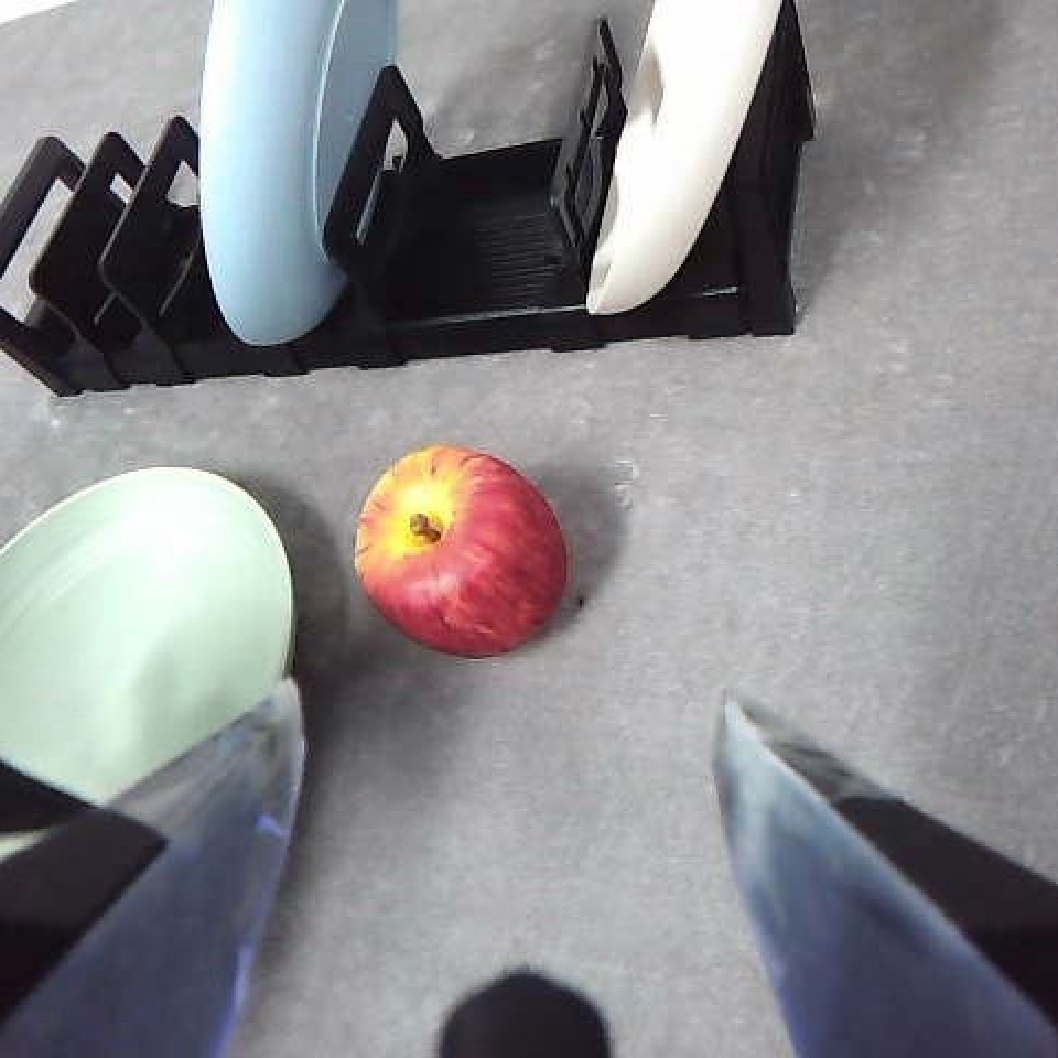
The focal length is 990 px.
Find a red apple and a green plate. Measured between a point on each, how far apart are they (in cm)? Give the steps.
Red apple: pixel (459, 554), depth ≈ 31.9 cm
Green plate: pixel (120, 607), depth ≈ 45.4 cm
Difference in the image plane ≈ 16.4 cm
Depth difference = 45.4 - 31.9 = 13.5 cm
Total distance = √(difference in the image plane² + depth difference²) = √(16.4² + 13.5²) = 21.2 cm
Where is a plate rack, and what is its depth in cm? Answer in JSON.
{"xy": [472, 245], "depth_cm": 47.2}
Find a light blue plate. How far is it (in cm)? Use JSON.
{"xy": [296, 155], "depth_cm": 35.4}
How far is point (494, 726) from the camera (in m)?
0.356
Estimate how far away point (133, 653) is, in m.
0.438
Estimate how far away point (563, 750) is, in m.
0.342
